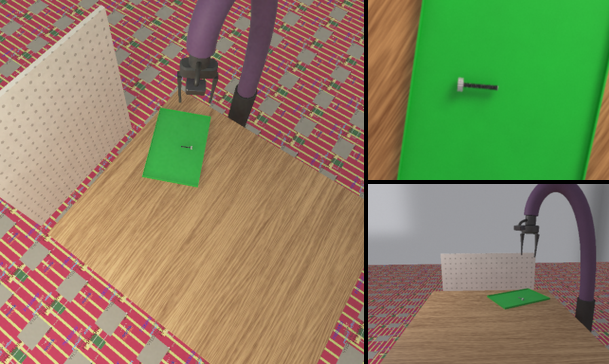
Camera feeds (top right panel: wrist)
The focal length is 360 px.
[INFO] depth to the tray seen at (537, 67) (centimeters): 38.4
[INFO] camera range to the bolt seen at (475, 85) (centimeters): 37.3
[INFO] true distance the bolt seen at (475, 85) to the spot at (438, 99) (centimeters): 4.2
[INFO] the spot at (561, 40) camera depth (centimeters): 38.2
